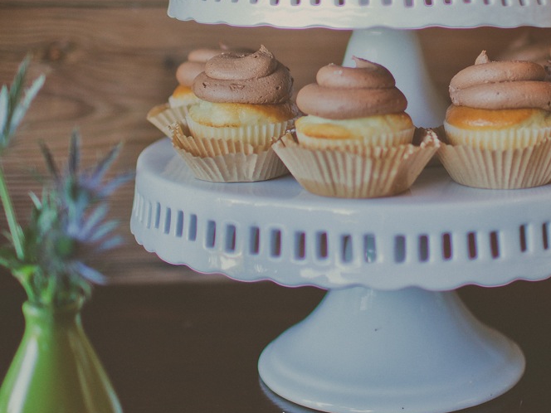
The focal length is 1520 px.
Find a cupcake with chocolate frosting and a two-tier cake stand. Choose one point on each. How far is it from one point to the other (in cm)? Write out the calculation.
Cupcake with chocolate frosting: pixel (354, 135), depth ≈ 82.3 cm
Two-tier cake stand: pixel (414, 231), depth ≈ 80.0 cm
Offset across the image ≈ 5.9 cm
Depth offset = 82.3 - 80.0 = 2.3 cm
Straight-line distance = √(offset across the image² + depth offset²) = √(5.9² + 2.3²) = 6.3 cm
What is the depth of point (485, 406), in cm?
88.0
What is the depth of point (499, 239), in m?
0.80
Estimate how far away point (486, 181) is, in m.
0.85
